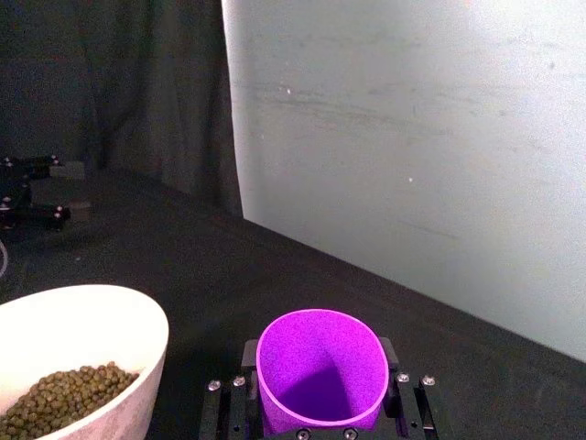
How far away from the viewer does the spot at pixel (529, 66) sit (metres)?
0.519 m.
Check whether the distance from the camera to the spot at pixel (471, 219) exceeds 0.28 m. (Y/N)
Y.
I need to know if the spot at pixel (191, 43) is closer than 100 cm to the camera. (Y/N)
Y.
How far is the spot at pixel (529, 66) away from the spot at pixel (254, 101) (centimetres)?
58.9 cm.
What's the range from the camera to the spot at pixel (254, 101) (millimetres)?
903 mm.
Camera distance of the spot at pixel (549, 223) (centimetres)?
55.6 cm.
